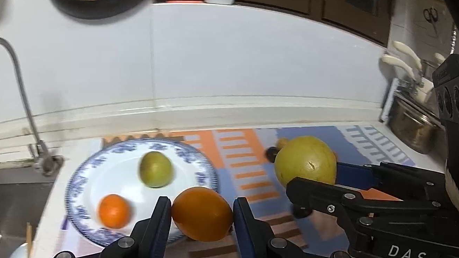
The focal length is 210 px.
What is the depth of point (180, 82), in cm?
39.7
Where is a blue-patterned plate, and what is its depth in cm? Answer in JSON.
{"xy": [110, 170], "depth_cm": 31.7}
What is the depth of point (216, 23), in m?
0.341
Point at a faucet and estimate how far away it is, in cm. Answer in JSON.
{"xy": [46, 164], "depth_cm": 32.2}
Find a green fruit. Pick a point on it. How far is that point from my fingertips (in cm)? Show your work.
Where the fingertips would meet: at (201, 204), depth ≈ 13.1 cm
Green fruit: at (155, 167), depth ≈ 27.3 cm
Forward = object depth - fingertip depth = 27.3 - 13.1 = 14.2 cm
Right of the fingertips ≈ -6.0 cm
Down from the fingertips ≈ -1.0 cm
Straight-line distance = √(forward² + right² + down²) = √(14.2² + (-6.0)² + (-1.0)²) = 15.4 cm
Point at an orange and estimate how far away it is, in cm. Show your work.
Pixel: (203, 216)
Edge pixels: (180, 193), (224, 236)
Span in pixels = √((224 - 180)² + (236 - 193)²) = 62 px
Actual span ≈ 3.6 cm
Depth = focal length × actual span / span in pixels = 210 × 3.6 / 62 = 12.2 cm
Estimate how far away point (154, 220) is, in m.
0.095
